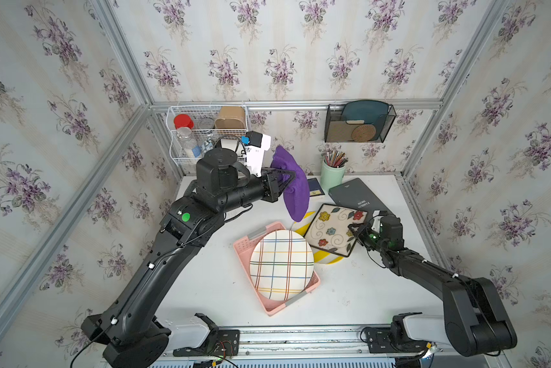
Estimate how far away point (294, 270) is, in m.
0.844
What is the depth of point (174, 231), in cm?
39.2
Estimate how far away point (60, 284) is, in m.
0.602
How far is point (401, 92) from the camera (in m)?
0.954
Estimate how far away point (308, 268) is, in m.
0.828
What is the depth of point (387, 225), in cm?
70.4
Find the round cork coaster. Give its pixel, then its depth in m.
(362, 133), 0.996 m
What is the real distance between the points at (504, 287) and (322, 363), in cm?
61.2
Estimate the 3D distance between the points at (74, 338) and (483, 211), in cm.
132.1
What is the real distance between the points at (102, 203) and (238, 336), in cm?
60.3
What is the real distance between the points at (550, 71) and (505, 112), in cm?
13.6
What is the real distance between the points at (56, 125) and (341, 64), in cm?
89.8
